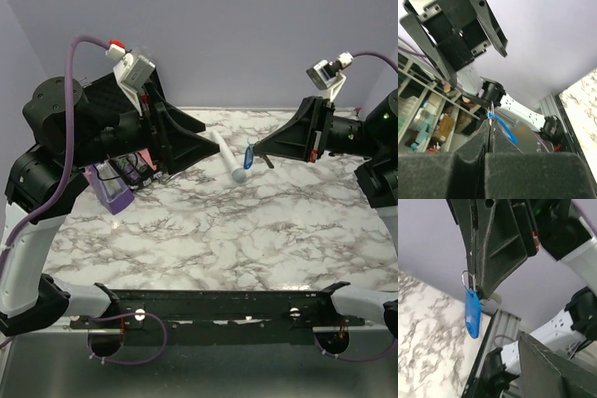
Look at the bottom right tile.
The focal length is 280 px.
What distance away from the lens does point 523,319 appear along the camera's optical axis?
3.337ft

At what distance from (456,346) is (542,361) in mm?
738

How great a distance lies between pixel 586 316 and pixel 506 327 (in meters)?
0.443

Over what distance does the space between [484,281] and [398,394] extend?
549 mm

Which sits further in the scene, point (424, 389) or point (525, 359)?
point (424, 389)

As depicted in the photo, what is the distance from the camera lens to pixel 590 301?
54.3cm

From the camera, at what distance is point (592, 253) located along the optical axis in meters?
0.414

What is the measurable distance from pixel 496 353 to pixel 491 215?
499mm

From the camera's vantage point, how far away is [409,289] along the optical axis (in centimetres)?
88.7

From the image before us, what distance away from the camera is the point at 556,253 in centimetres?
40.3

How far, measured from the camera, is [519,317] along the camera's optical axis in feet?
3.323

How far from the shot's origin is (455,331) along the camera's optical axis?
854 millimetres

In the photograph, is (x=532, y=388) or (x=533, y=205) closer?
(x=532, y=388)

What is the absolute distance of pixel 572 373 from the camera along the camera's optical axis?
92 millimetres

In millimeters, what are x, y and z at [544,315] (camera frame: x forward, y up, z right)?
(979, -59, 162)

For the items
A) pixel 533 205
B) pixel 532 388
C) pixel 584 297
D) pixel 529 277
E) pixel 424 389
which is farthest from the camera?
pixel 529 277

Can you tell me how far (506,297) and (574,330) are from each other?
0.428 meters

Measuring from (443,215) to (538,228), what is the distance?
1.729 ft

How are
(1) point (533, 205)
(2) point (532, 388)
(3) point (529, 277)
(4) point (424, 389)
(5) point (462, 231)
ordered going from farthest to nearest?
(3) point (529, 277)
(4) point (424, 389)
(1) point (533, 205)
(5) point (462, 231)
(2) point (532, 388)

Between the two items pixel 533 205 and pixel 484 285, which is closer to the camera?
pixel 484 285

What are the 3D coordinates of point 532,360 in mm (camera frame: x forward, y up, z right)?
(123, -27, 15)

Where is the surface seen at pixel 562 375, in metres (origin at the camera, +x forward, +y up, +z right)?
(0.090, -0.025, 0.021)

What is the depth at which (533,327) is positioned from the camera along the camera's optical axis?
102.0cm
